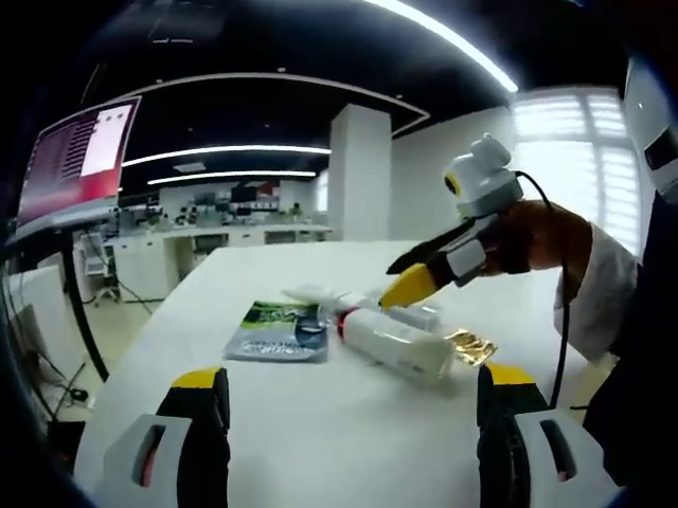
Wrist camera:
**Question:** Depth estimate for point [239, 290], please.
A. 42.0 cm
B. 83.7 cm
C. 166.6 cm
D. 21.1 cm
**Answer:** A. 42.0 cm

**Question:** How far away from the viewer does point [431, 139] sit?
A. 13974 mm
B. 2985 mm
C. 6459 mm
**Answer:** B. 2985 mm

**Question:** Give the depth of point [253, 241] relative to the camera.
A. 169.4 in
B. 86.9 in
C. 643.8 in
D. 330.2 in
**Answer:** B. 86.9 in

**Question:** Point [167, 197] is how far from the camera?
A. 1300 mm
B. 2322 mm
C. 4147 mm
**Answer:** C. 4147 mm

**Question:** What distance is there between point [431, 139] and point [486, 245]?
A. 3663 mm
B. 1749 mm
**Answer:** A. 3663 mm

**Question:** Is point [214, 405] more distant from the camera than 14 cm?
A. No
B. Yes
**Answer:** A. No

